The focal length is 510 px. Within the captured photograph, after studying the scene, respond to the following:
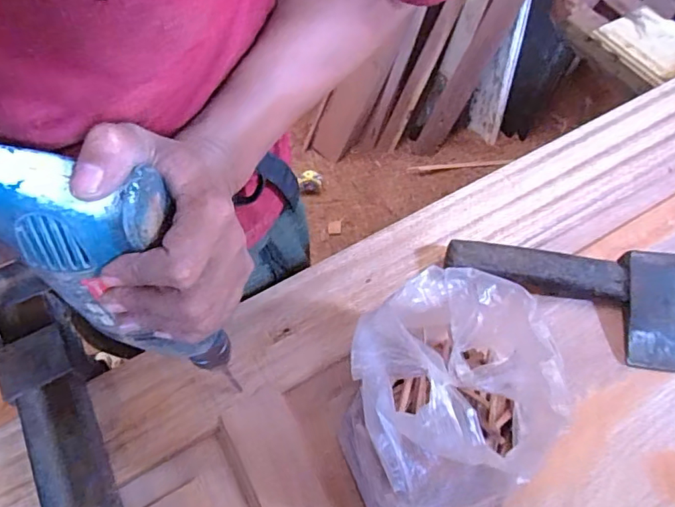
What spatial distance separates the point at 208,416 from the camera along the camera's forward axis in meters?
0.474

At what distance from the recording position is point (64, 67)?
0.222 m

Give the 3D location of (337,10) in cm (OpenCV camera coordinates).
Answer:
(0.0, -16.2, 34.1)

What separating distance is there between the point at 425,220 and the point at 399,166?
112.7cm

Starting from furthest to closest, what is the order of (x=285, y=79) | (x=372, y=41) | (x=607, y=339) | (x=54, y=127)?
1. (x=607, y=339)
2. (x=372, y=41)
3. (x=285, y=79)
4. (x=54, y=127)

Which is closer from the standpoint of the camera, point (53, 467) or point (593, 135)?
point (53, 467)

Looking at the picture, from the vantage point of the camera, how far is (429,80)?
162.0cm

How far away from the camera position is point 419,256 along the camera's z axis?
0.551 meters

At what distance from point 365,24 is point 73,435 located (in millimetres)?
422

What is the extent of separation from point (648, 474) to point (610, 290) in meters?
0.172

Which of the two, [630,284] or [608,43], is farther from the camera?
[608,43]

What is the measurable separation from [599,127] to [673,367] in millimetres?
314

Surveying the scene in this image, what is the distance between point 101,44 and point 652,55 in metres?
0.850

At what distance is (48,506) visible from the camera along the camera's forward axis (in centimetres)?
41.6

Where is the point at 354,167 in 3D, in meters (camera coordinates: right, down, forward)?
(0.057, -0.280, 1.665)

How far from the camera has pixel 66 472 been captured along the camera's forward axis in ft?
1.451

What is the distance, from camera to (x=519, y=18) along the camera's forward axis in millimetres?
1454

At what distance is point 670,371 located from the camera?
1.619 feet

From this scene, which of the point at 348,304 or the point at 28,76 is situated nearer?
the point at 28,76

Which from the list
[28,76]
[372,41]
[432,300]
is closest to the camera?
[28,76]

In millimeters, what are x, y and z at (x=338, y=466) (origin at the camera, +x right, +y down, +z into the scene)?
(1, 192, 459)

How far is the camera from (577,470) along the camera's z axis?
1.456ft

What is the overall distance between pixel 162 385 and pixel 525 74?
1.624 m
